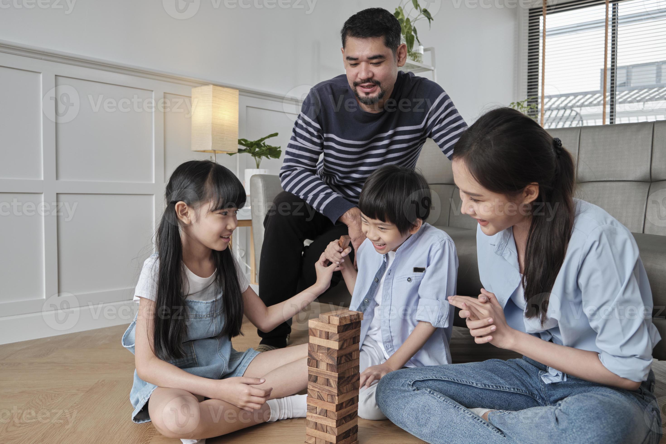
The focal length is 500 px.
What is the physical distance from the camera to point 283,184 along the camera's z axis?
5.34ft

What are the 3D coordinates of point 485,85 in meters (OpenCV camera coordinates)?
(1.46, -1.30, 4.74)

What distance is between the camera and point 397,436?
1102 millimetres

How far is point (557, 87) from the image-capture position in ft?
15.8

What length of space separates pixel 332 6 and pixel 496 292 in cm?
262

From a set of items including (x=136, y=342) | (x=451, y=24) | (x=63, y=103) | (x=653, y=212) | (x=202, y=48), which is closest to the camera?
(x=136, y=342)

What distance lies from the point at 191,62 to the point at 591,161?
1.87 metres

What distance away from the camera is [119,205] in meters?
2.26

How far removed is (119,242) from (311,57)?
1.61m

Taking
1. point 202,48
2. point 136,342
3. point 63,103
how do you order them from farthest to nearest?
point 202,48, point 63,103, point 136,342

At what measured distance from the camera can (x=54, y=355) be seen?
5.64ft

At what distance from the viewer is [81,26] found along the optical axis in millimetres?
2068

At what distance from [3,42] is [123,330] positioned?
1.20 m

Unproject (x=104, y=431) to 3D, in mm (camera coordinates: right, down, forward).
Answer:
(-513, 470, 1115)

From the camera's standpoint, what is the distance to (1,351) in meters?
1.77

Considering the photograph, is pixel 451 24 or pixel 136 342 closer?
pixel 136 342

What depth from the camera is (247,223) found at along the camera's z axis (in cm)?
236

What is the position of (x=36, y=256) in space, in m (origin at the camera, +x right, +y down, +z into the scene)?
(-1.20, 0.14, 2.01)

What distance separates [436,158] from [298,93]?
46.3 inches

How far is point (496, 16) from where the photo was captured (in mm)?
4812

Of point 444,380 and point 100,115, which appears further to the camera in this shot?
point 100,115

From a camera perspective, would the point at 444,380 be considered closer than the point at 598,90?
Yes

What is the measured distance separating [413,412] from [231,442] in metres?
0.40
